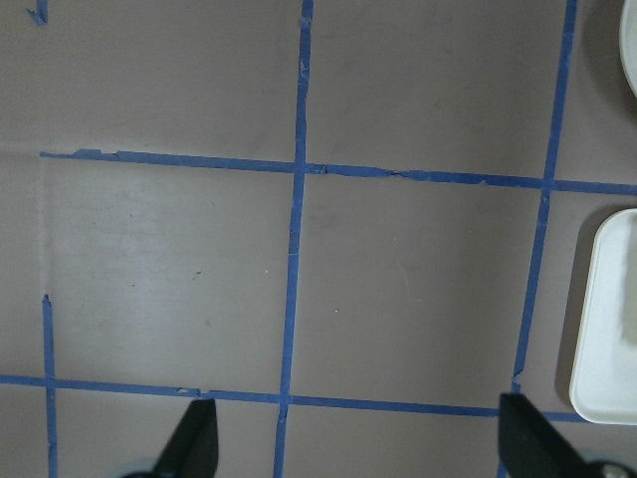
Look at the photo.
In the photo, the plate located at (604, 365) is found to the right of the gripper.
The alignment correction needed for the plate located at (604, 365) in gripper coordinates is 27.8 centimetres to the right and 10.1 centimetres down.
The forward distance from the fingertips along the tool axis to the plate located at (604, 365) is 30.2 centimetres.
